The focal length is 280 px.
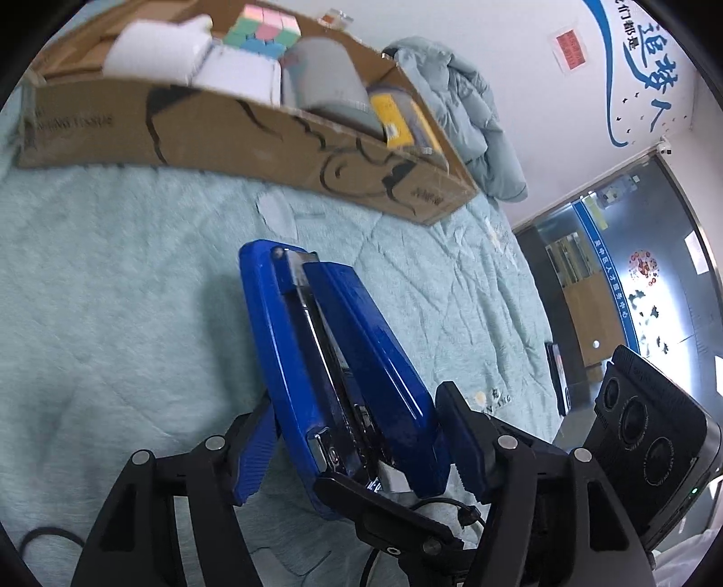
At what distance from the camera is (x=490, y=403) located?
0.274 m

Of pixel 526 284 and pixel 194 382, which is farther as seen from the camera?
pixel 526 284

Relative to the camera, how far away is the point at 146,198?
0.416 feet

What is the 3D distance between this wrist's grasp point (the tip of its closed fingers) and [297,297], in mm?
53

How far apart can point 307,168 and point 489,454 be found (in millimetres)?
214

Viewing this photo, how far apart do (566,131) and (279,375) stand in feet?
6.446

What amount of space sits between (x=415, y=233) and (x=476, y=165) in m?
0.434

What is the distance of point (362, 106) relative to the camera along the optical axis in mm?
152

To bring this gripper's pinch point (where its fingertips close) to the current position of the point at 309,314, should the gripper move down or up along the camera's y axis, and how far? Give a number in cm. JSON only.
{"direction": "up", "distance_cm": 3.4}

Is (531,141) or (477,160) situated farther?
(531,141)

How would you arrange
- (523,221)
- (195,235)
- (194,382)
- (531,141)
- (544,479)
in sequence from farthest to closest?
(523,221) → (531,141) → (195,235) → (194,382) → (544,479)

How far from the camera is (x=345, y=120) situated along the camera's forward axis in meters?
0.159

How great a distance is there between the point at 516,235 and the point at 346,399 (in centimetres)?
283.2

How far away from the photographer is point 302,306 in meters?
0.134

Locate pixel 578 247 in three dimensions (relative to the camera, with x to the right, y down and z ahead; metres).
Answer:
(1.945, -0.583, 1.891)

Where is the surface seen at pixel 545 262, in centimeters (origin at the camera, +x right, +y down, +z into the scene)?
(172.7, -46.9, 217.0)

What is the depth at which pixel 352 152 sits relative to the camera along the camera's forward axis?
18.7 cm

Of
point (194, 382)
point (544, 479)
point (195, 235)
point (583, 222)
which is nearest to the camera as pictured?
point (544, 479)

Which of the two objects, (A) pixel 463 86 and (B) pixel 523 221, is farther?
(B) pixel 523 221

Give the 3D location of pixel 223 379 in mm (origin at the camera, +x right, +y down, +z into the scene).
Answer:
(-73, 35, 131)

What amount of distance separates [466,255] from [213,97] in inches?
13.51

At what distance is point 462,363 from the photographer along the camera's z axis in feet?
0.888

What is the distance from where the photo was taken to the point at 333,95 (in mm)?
147

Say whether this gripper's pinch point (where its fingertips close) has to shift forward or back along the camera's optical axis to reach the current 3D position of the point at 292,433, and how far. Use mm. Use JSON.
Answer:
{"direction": "back", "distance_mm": 27}

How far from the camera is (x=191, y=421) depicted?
0.112 metres

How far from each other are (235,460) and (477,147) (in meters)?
0.685

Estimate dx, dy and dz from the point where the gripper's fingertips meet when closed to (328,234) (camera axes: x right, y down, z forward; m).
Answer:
(-0.026, -0.097, 0.086)
